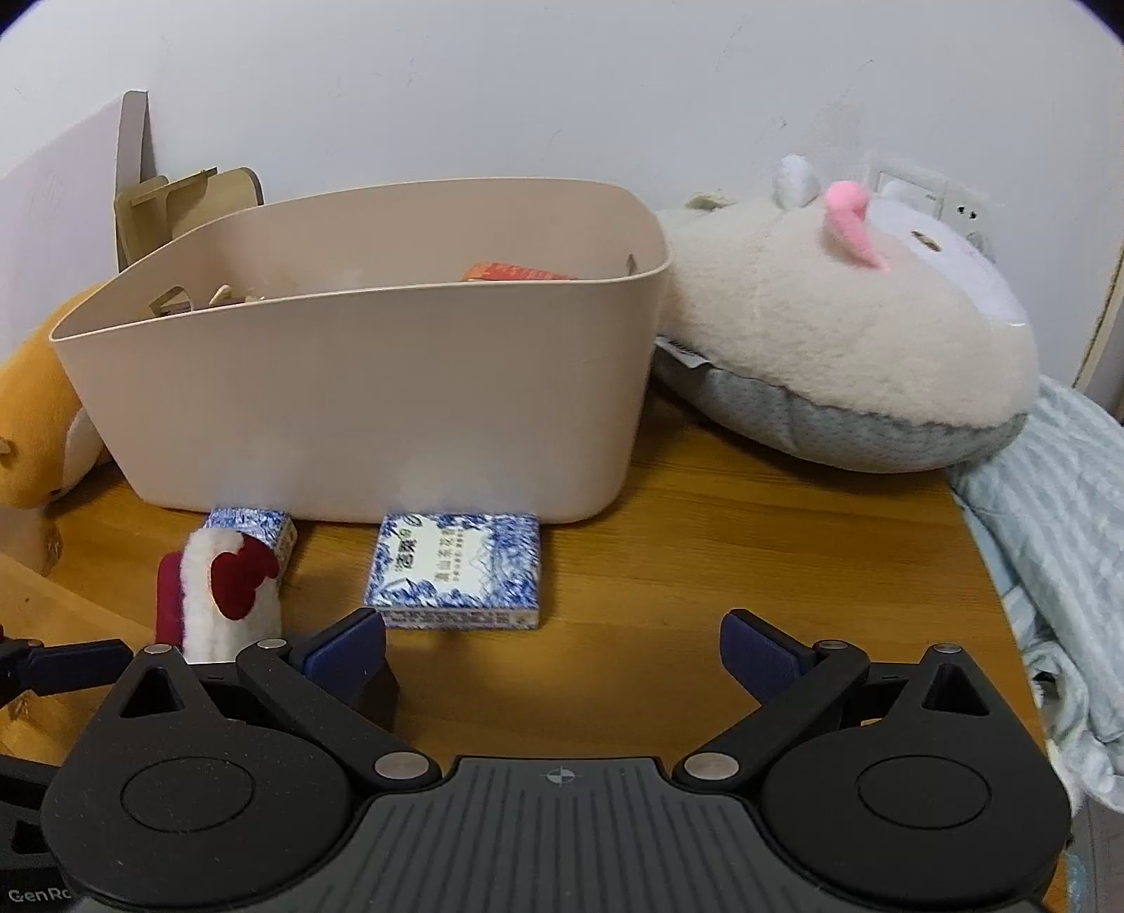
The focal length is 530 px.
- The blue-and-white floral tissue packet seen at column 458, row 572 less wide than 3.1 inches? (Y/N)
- Y
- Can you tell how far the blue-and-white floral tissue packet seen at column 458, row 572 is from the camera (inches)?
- about 7.3 inches
